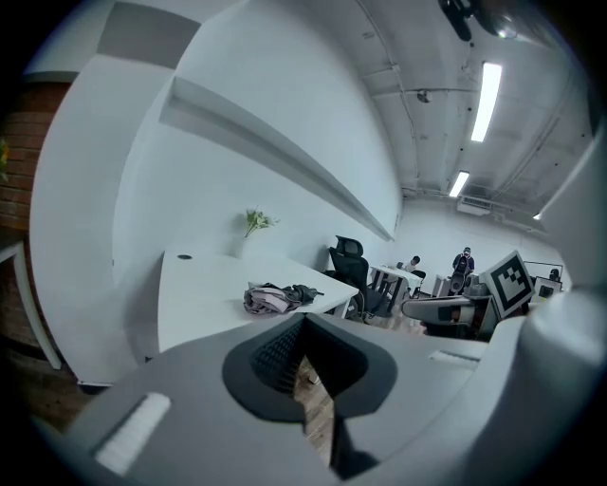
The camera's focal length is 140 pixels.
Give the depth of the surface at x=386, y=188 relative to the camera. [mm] 2332
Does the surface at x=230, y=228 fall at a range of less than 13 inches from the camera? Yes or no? No
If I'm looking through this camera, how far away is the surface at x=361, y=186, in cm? 150.7
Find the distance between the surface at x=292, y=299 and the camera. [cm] 37.9
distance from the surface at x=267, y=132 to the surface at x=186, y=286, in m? 0.820
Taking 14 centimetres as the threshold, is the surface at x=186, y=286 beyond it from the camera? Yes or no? Yes
